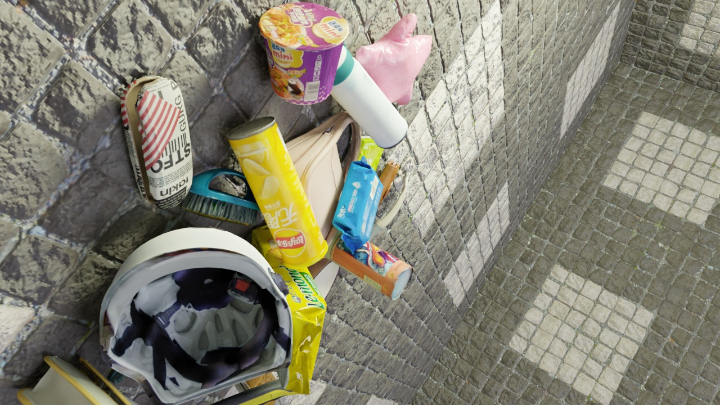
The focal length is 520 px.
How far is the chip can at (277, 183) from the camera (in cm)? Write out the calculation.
Edges: (249, 121), (310, 265)
Actual size parallel to the image plane ≈ 22.1 cm
Apparent size = sqrt((310 - 249)^2 + (265 - 121)^2) = 156 px
Distance from the camera = focal length * actual size / apparent size = 520 * 22.1 / 156 = 73.7 cm
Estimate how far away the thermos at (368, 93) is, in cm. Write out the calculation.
Edges: (338, 62), (403, 138)
Actual size parallel to the image plane ≈ 16.1 cm
Apparent size = sqrt((403 - 338)^2 + (138 - 62)^2) = 100 px
Distance from the camera = focal length * actual size / apparent size = 520 * 16.1 / 100 = 83.7 cm
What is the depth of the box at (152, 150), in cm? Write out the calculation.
Edges: (144, 76), (171, 207)
Actual size parallel to the image plane ≈ 15.3 cm
Apparent size = sqrt((171 - 144)^2 + (207 - 76)^2) = 134 px
Distance from the camera = focal length * actual size / apparent size = 520 * 15.3 / 134 = 59.4 cm
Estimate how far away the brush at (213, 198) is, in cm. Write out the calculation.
Edges: (180, 204), (257, 204)
Actual size parallel to the image plane ≈ 10.7 cm
Apparent size = 257 - 180 = 77 px
Distance from the camera = focal length * actual size / apparent size = 520 * 10.7 / 77 = 72.3 cm
